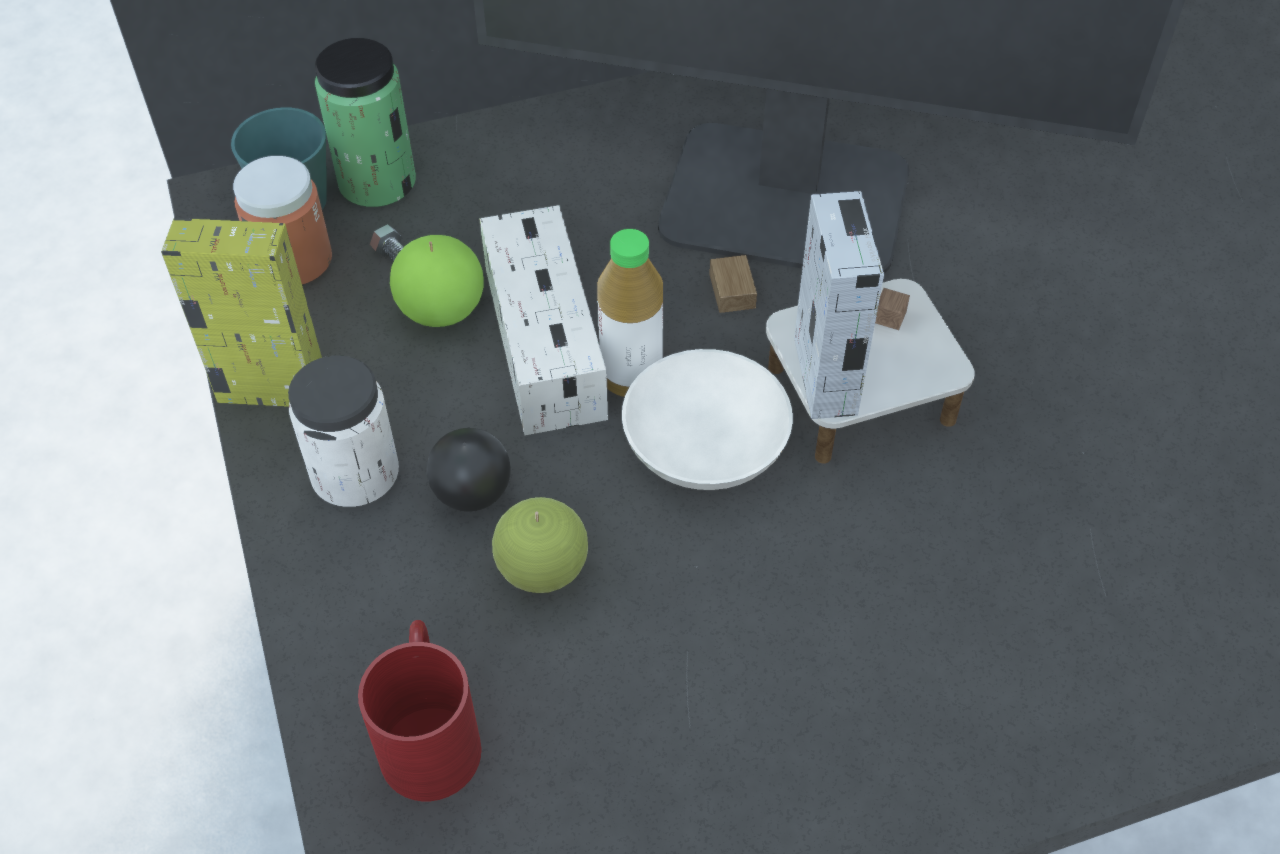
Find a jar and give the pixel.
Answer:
(343, 430)

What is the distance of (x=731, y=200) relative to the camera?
4.546ft

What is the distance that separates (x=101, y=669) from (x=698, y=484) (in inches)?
48.04

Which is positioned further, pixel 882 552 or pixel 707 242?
pixel 707 242

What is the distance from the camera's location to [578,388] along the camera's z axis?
1.196 meters

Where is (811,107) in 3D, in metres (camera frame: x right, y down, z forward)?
(0.153, -0.286, 1.310)

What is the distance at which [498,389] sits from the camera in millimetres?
1260

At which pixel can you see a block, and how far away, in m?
(733, 284), 1.305 m

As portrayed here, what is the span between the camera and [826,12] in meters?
1.216

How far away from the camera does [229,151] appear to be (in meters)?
1.649

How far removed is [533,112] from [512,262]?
282mm

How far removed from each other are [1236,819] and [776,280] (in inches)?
41.98

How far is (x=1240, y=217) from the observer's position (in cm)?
138.3

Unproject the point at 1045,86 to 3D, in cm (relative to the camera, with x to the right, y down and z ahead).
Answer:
(33.8, -28.4, 122.1)

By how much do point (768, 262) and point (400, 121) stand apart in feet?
1.183

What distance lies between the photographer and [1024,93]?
123.2cm

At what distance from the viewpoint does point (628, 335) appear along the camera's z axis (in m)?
1.190

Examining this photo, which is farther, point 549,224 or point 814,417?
point 549,224
